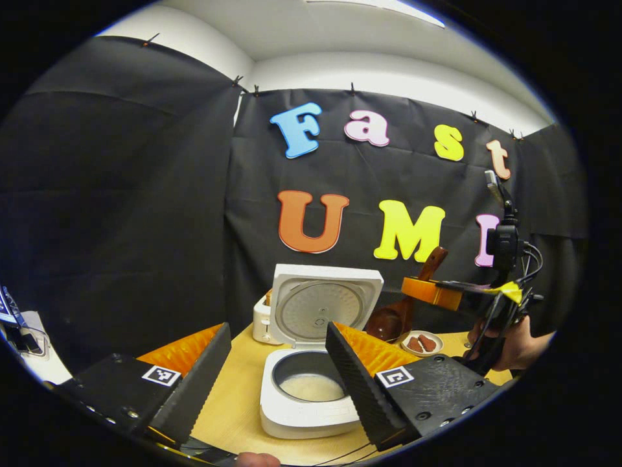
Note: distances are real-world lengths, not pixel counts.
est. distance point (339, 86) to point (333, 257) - 41.3in.
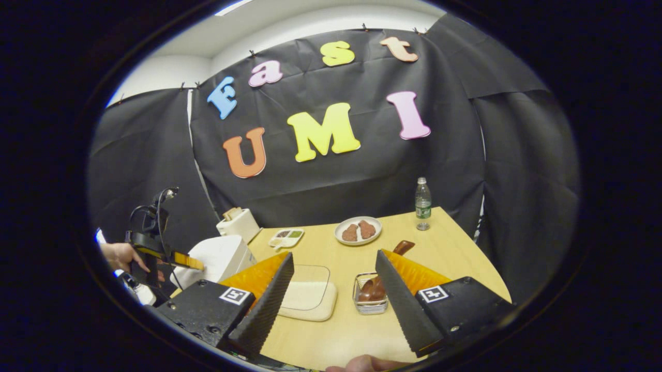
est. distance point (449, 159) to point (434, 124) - 9.1in.
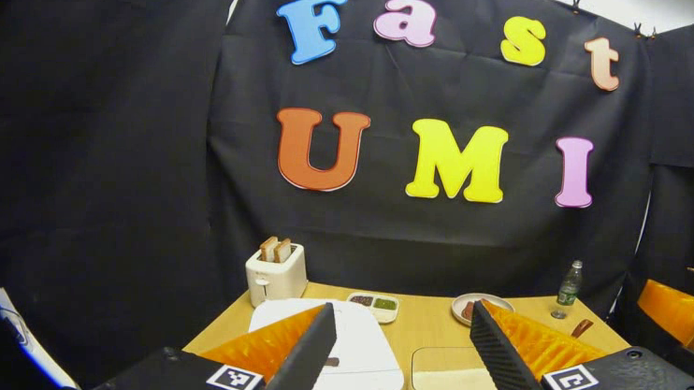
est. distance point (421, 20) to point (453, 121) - 17.0in.
